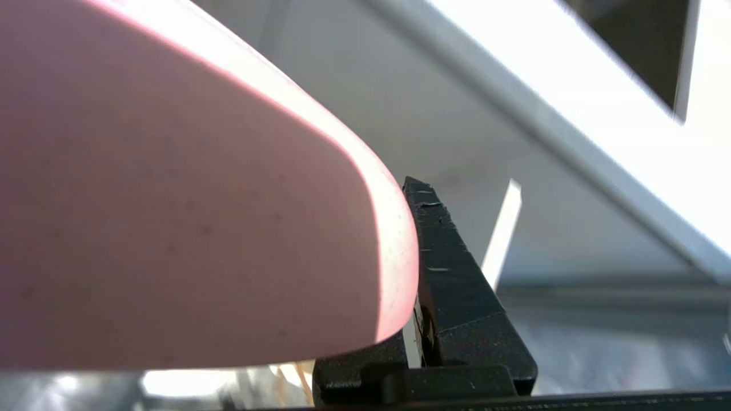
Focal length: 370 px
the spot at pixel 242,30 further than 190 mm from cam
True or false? True.
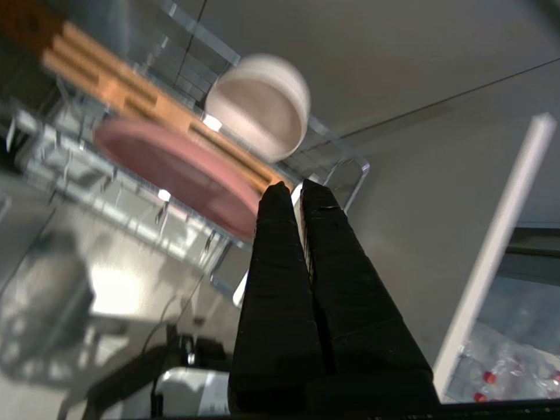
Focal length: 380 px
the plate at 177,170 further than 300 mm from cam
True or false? True.
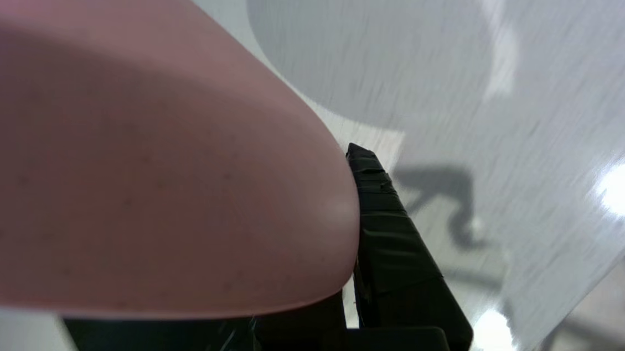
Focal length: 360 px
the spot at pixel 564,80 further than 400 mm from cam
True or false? False.
